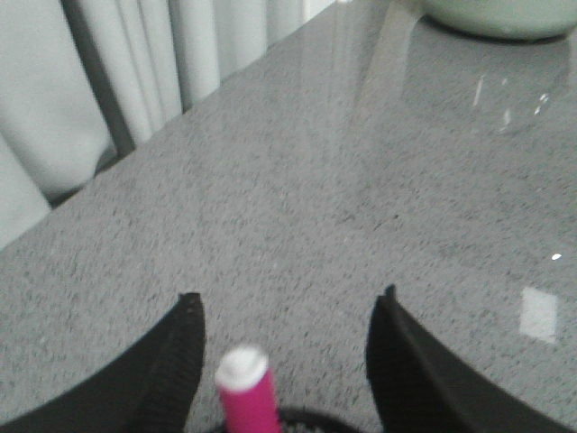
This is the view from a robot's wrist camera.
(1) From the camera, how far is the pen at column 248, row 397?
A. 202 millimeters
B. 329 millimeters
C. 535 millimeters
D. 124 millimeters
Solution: D. 124 millimeters
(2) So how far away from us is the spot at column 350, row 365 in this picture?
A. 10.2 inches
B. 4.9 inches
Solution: A. 10.2 inches
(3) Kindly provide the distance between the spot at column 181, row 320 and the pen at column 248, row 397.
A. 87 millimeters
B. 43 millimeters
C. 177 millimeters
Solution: B. 43 millimeters
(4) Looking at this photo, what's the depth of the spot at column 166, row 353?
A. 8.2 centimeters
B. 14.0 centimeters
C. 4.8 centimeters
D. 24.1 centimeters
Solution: A. 8.2 centimeters
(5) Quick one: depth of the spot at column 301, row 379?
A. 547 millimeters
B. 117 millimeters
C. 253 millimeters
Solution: C. 253 millimeters
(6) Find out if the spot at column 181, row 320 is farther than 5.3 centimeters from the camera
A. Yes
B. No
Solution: A. Yes
